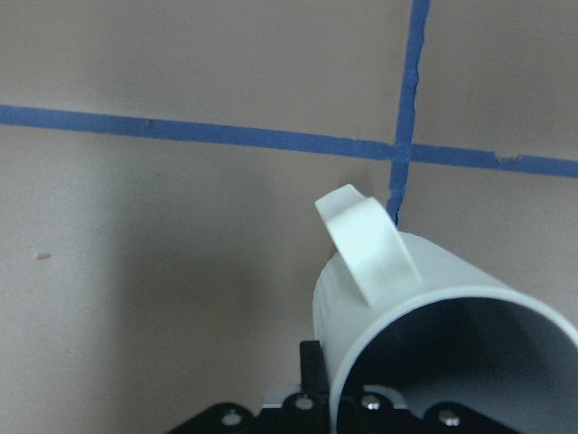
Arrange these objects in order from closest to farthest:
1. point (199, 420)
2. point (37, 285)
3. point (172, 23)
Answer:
point (199, 420), point (172, 23), point (37, 285)

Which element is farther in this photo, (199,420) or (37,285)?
(37,285)

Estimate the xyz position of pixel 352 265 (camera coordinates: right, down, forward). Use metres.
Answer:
(0.019, 0.016, 0.145)

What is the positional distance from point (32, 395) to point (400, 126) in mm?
254

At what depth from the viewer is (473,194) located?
9.25 inches

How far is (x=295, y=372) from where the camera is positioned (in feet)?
0.814

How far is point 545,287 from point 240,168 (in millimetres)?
191

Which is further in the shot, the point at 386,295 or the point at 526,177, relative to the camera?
the point at 526,177

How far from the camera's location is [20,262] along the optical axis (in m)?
0.223

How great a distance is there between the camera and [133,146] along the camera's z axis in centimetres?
21.6

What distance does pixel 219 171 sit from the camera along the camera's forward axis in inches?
8.72

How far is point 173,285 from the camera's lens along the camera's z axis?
0.759 ft

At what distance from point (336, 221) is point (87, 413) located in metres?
0.200

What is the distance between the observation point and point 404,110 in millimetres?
223

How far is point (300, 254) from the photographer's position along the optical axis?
9.21 inches

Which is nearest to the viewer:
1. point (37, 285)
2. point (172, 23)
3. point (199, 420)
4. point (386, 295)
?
point (199, 420)

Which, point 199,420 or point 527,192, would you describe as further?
point 527,192

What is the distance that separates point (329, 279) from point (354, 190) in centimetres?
5.1

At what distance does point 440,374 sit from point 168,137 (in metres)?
0.176

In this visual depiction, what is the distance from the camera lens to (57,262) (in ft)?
0.737

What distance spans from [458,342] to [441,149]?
0.328 feet

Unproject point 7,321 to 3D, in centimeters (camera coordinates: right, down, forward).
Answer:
(-15.7, 5.6, 22.8)

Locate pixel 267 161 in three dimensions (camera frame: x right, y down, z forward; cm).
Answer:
(-1.5, -3.0, 22.2)
